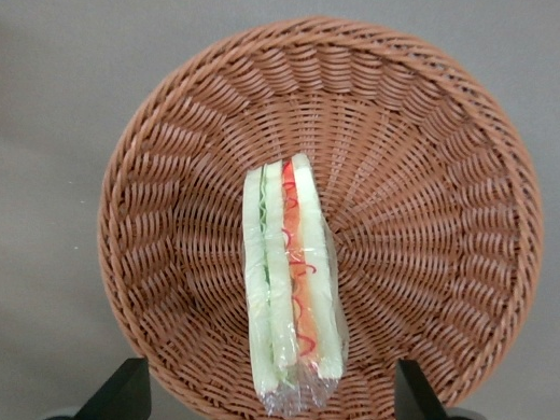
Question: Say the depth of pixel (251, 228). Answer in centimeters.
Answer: Pixel (251, 228) sits about 26.3 cm away.

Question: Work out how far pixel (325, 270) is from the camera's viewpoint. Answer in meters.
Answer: Pixel (325, 270) sits about 0.238 m away.

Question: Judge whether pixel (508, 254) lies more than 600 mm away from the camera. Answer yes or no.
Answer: No

